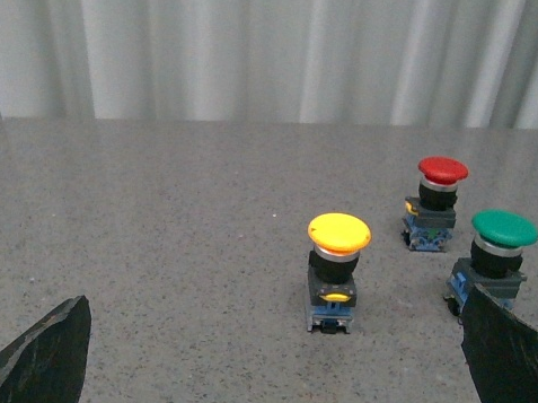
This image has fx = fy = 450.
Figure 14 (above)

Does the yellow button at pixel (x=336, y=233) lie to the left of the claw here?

No

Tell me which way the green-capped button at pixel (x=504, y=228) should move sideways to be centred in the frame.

Left

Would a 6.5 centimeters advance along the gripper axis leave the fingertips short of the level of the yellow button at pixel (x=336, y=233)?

Yes

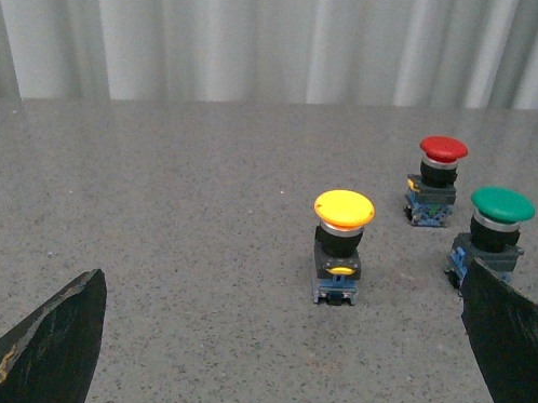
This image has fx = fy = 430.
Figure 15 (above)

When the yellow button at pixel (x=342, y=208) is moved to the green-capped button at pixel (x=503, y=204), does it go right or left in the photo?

Right

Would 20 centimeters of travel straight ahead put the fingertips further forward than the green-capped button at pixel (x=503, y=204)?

Yes

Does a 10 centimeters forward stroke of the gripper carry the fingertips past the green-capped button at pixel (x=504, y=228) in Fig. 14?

No

